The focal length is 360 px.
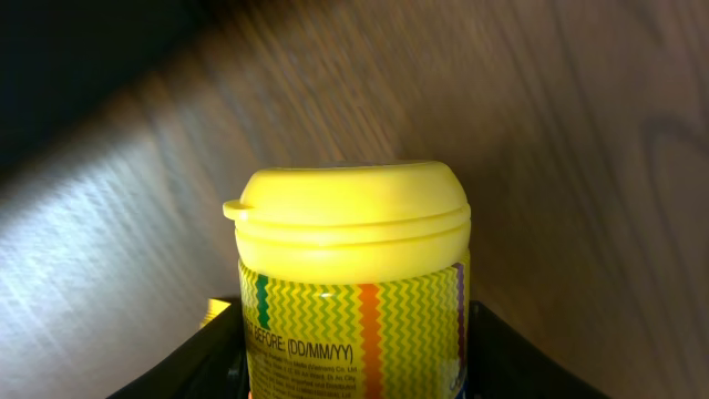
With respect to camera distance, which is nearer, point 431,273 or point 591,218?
point 431,273

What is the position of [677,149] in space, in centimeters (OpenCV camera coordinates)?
(19.5, -2.9, 21.3)

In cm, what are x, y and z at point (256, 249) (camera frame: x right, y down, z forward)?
(-1.9, 1.0, 7.1)

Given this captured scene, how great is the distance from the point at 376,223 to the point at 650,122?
229mm

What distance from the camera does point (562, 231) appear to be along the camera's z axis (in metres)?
0.206

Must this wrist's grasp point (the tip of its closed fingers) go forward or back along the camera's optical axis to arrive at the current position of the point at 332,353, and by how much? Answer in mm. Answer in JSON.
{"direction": "back", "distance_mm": 29}

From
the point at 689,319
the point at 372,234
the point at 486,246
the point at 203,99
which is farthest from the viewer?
the point at 689,319

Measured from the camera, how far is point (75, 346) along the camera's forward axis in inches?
6.85

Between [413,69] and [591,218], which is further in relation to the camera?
[591,218]

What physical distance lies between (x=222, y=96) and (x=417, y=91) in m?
0.098

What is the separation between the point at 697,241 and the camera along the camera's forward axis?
0.723 feet

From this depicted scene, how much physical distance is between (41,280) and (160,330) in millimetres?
59

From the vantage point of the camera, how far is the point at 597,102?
20.3 centimetres

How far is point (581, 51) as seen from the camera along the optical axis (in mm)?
199

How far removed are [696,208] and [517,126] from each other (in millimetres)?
130

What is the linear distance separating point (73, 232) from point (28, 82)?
7.1 cm

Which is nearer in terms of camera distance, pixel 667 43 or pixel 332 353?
pixel 332 353

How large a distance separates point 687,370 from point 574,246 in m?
0.118

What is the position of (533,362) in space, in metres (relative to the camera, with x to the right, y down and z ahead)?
(0.032, 0.029, 0.062)

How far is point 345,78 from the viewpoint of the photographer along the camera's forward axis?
182 millimetres

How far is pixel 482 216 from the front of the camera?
0.652 ft

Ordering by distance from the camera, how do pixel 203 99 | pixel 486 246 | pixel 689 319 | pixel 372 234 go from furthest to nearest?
pixel 689 319, pixel 486 246, pixel 203 99, pixel 372 234

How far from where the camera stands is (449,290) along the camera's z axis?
0.239 ft

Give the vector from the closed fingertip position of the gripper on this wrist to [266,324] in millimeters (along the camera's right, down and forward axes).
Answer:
(-17, -10, -24)

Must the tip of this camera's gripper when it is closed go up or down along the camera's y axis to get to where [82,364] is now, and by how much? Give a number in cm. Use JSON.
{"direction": "down", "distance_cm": 4.7}

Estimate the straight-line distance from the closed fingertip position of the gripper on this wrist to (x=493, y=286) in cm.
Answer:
13.6

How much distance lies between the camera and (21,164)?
164mm
